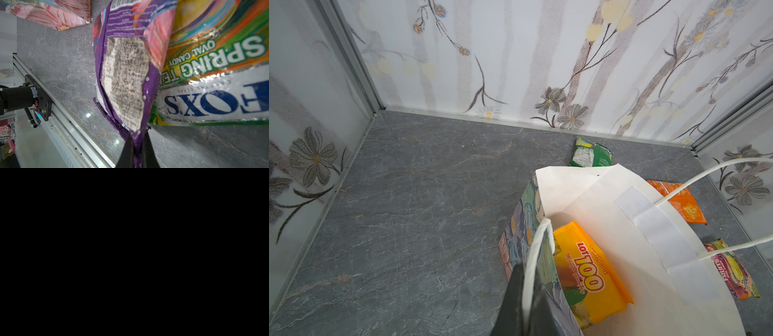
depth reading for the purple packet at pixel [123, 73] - 0.074 metres
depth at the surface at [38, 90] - 0.293 metres
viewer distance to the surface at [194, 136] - 0.106 metres
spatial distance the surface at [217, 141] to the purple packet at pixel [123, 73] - 0.114 metres
